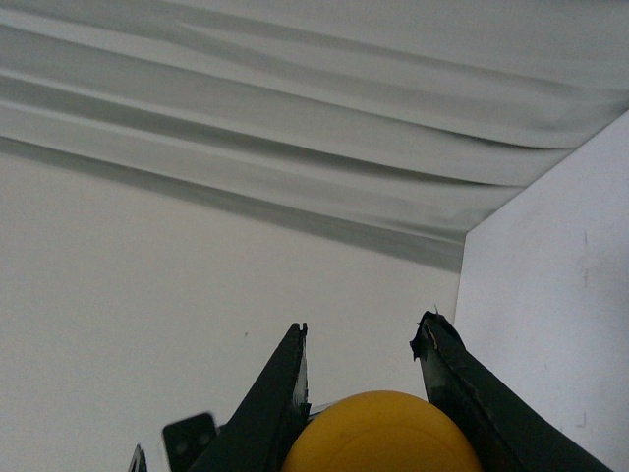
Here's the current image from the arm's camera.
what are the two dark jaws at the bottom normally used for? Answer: gripping and holding things
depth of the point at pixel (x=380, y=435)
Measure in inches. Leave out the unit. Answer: 2.6
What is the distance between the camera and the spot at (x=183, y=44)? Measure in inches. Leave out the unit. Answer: 18.1
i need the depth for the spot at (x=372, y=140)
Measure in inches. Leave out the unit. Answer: 22.5
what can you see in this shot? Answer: orange rounded object, dark gripper fingers, pale fabric, plain white surfaces
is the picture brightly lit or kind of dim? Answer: kind of dim
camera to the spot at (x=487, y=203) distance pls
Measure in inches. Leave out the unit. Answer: 27.8
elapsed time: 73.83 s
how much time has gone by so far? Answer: 73.83 seconds have gone by.
